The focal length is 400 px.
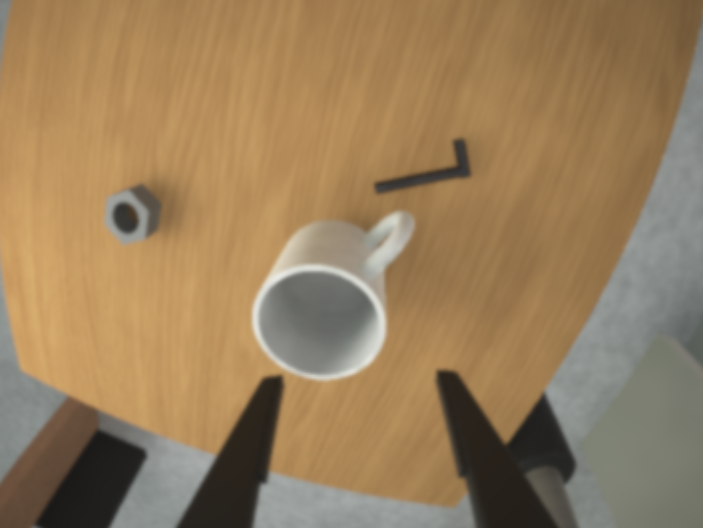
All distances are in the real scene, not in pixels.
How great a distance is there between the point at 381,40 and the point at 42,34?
0.275 metres

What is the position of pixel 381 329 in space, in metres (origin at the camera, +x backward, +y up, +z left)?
(-0.217, -0.036, -0.016)

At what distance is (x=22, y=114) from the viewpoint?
0.251 metres

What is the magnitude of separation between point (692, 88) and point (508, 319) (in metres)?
1.262

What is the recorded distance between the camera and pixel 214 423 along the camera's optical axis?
1.201 ft

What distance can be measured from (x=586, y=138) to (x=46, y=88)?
41.7cm

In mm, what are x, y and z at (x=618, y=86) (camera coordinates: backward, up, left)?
(-222, 126, -188)

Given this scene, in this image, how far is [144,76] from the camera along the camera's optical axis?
0.790 feet

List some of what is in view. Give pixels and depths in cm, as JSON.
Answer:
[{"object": "mug", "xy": [329, 305], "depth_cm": 29.9}, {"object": "hex key", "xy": [431, 176], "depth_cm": 25.3}, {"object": "nut", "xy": [122, 218], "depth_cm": 27.6}]

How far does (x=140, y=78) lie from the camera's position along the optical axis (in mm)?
241

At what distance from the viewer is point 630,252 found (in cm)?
110.2

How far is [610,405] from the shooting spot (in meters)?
1.347

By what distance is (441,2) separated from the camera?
21.4 cm

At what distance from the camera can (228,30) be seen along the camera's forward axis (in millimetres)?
228

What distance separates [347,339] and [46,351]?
35.1 centimetres
